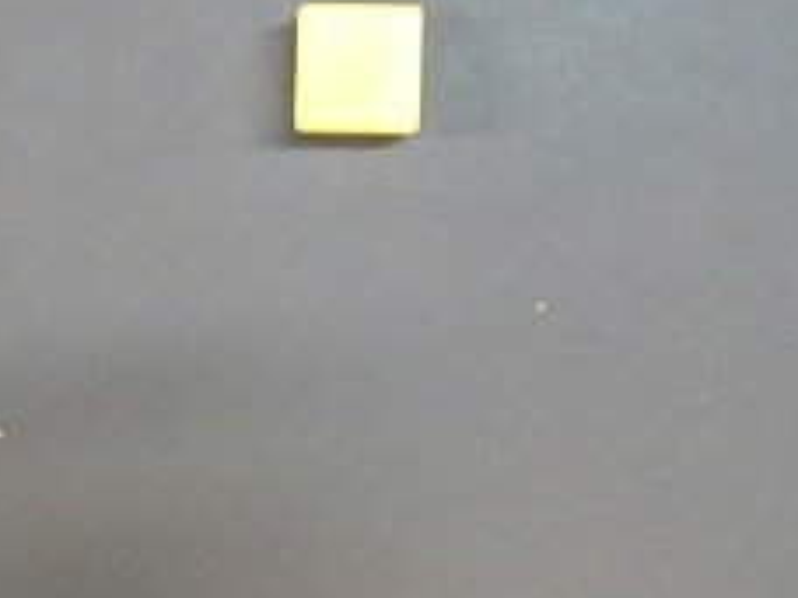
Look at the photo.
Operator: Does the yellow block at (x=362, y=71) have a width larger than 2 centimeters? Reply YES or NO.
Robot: YES
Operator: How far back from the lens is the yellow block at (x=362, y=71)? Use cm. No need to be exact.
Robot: about 53 centimeters
